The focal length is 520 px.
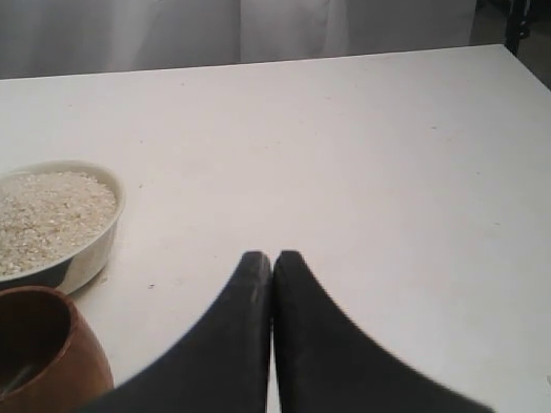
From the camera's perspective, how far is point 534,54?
2528 mm

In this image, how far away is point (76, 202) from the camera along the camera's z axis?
14.21 inches

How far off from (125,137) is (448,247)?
33.3 centimetres

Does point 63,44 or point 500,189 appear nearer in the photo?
point 500,189

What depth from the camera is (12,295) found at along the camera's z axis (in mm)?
264

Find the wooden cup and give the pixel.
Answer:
[19, 375]

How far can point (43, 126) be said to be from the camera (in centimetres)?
55.9

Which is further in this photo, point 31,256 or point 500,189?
point 500,189

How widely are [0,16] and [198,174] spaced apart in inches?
23.19

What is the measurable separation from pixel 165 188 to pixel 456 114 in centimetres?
29.9

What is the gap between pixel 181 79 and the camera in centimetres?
63.6

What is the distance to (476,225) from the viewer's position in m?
0.39

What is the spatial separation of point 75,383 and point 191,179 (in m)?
0.25

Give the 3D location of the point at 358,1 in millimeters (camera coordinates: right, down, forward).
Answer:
(129, -322, 802)

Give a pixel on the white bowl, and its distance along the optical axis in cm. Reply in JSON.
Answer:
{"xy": [87, 254], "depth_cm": 32.9}

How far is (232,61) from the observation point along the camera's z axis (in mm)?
876

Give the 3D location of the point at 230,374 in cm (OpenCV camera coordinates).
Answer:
(-0.6, 2.2, 6.8)

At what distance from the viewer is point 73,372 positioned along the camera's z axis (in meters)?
0.23

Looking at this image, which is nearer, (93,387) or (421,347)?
(93,387)
